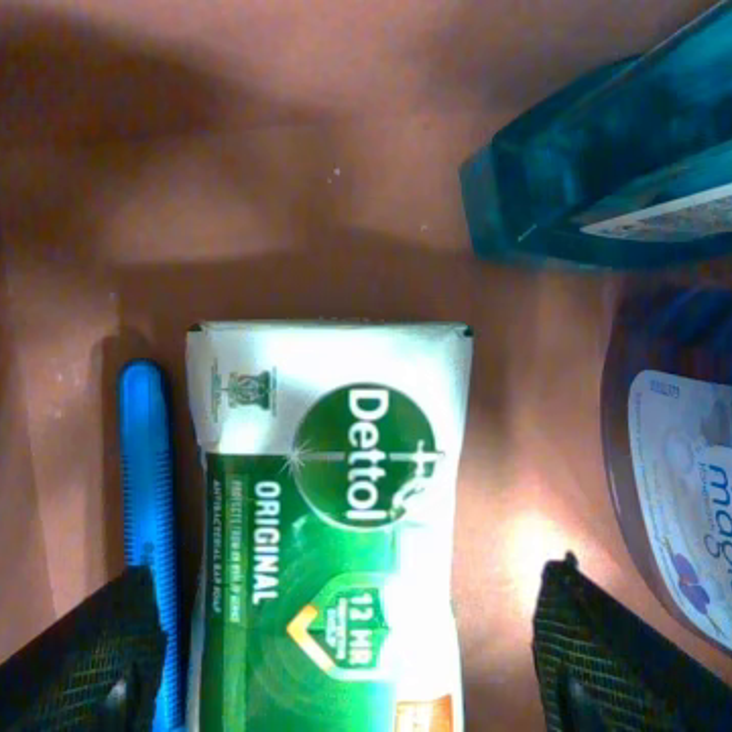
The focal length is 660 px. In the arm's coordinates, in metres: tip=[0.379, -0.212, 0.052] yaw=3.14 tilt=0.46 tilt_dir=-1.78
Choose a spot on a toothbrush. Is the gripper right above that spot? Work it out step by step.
Toothbrush: at (141, 389)
Where the gripper would land: (333, 544)
Error right in the image ≈ -0.039 m
Error up in the image ≈ 0.028 m
Image right, in the arm's axes = (cos(yaw), sin(yaw)) = (cos(3.14), sin(3.14)) = (-1.000, 0.002)
Image up, in the arm's axes = (-sin(yaw), cos(yaw)) = (-0.002, -1.000)
Move = error right · image right + error up · image up = -0.039 · (-1.000, 0.002) + 0.028 · (-0.002, -1.000) = (0.039, -0.028) m
Target = tip + move = (0.379, -0.212) + (0.039, -0.028) = (0.418, -0.240) m
Distance to move = √(0.039² + (-0.028)²) = 0.048 m
Lined up (within 0.02 m)? 0.048 ≥ 0.02, so no
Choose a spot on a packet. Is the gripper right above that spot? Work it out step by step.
Packet: at (326, 399)
Where the gripper would land: (333, 544)
Error right in the image ≈ -0.001 m
Error up in the image ≈ 0.027 m
Image right, in the arm's axes = (cos(yaw), sin(yaw)) = (cos(3.14), sin(3.14)) = (-1.000, 0.002)
Image up, in the arm's axes = (-sin(yaw), cos(yaw)) = (-0.002, -1.000)
Move = error right · image right + error up · image up = -0.001 · (-1.000, 0.002) + 0.027 · (-0.002, -1.000) = (0.001, -0.027) m
Target = tip + move = (0.379, -0.212) + (0.001, -0.027) = (0.380, -0.239) m
Distance to move = √(0.001² + (-0.027)²) = 0.027 m
Lined up (within 0.02 m)? 0.027 ≥ 0.02, so no
